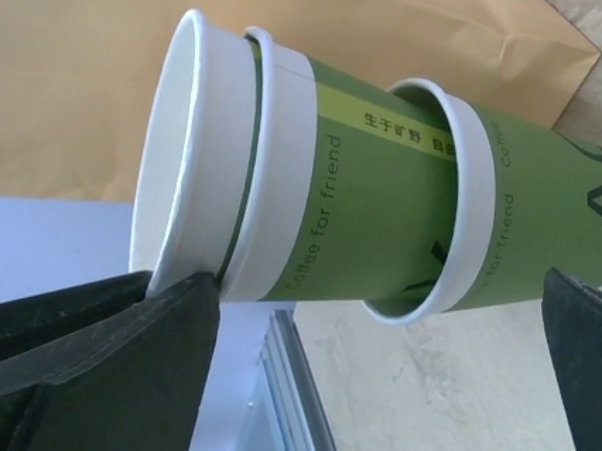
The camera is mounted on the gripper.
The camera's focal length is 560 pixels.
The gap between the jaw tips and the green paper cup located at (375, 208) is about 2 centimetres.
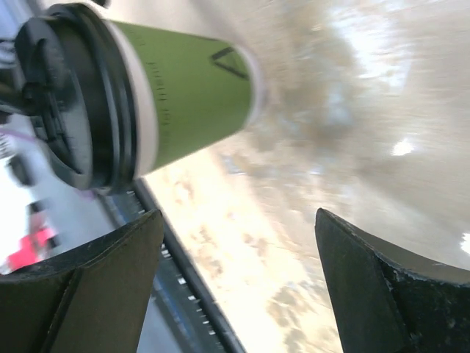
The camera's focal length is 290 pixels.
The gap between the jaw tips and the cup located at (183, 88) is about 7 centimetres.
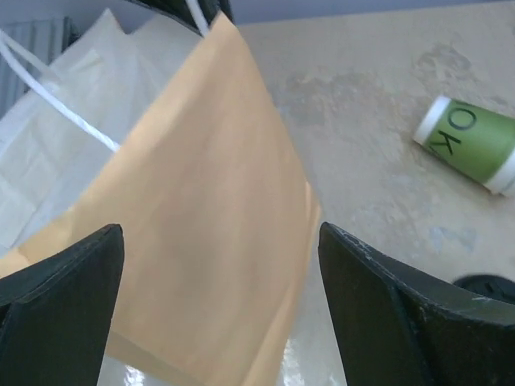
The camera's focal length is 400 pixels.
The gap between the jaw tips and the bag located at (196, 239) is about 7 centimetres.
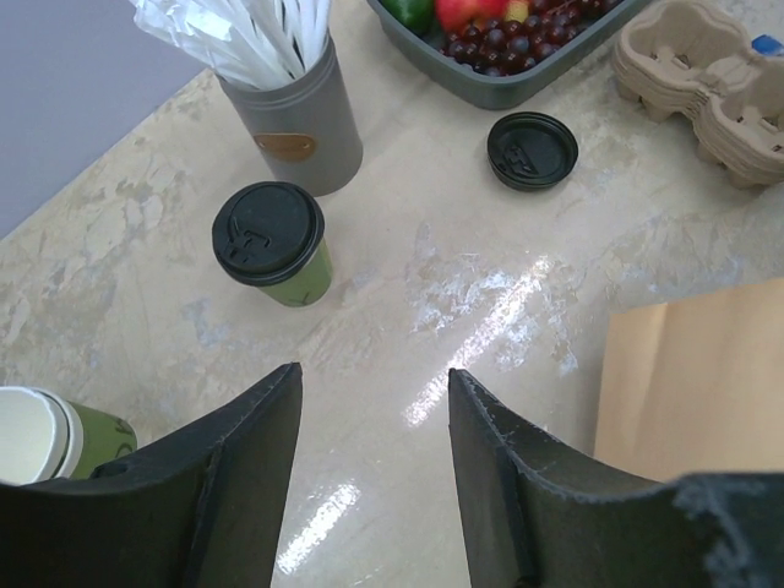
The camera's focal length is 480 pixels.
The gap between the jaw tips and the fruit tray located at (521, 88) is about 44 centimetres.
